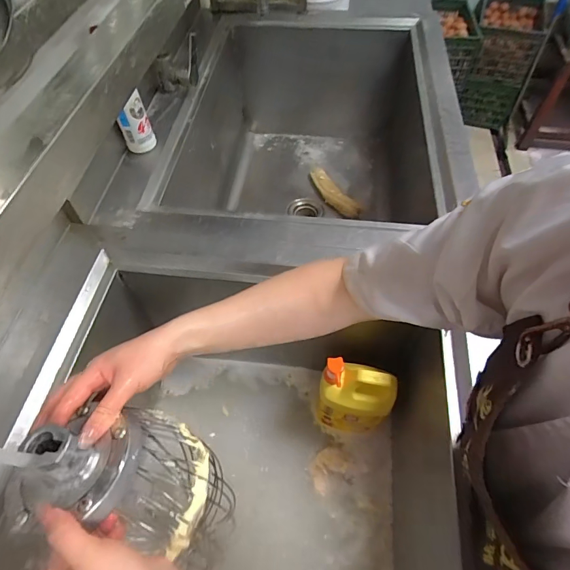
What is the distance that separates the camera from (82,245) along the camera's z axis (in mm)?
699

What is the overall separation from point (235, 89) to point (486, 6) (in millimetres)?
1263

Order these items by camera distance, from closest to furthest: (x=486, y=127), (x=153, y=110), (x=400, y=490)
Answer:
(x=400, y=490) → (x=153, y=110) → (x=486, y=127)

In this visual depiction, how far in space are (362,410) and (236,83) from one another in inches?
42.47

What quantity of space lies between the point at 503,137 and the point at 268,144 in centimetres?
141.4

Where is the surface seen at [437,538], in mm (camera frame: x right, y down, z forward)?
(294, 490, 762)

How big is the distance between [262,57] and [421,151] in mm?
671

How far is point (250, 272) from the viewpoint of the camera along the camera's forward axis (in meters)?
0.70

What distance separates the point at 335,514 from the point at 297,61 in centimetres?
121.3

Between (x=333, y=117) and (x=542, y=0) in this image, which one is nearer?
(x=333, y=117)

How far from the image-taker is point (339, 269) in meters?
0.44

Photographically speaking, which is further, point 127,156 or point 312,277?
point 127,156

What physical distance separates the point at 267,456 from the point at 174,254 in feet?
1.59

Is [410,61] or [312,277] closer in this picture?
[312,277]

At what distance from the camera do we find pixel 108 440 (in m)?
0.39

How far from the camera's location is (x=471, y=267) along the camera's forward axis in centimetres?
29.2

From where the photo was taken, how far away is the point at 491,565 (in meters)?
0.27

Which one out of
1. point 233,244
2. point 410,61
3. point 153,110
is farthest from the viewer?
point 410,61

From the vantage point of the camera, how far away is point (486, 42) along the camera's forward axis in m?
1.72

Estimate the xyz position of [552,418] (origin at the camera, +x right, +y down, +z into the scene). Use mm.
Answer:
(171, 85, 253)

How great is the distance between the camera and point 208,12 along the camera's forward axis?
112.3 cm

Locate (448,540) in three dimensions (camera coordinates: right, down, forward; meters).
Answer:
(0.313, 0.491, 0.758)

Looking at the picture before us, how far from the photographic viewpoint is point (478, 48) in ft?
5.71
